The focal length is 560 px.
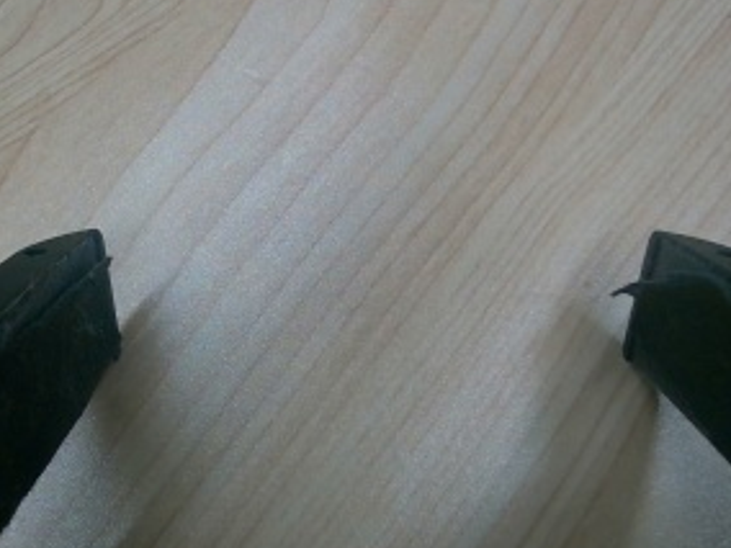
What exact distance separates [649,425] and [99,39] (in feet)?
0.443

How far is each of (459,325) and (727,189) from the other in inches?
2.49

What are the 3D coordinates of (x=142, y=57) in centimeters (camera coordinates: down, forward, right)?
(-4.8, 12.0, -4.9)

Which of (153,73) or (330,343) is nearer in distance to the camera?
(330,343)

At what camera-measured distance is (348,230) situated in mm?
107

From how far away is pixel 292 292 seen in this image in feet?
0.332

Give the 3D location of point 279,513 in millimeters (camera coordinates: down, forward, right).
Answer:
(37, 87, -14)

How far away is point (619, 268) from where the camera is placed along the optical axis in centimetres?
10.7

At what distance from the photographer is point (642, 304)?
88mm

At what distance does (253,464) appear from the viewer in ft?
0.293

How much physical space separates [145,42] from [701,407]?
0.125m

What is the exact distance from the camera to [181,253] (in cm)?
10.3

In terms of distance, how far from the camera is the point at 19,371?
0.062 m

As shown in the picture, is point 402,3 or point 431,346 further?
point 402,3

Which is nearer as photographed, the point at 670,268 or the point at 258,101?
the point at 670,268

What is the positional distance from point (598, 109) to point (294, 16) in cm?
7.0

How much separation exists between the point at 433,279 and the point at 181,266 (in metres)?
0.047

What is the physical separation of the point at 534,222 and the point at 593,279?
0.015m

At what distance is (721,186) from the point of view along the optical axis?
115mm

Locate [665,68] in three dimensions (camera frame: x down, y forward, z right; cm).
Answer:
(-4.6, 12.7, 6.6)

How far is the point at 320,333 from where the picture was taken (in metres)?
0.098
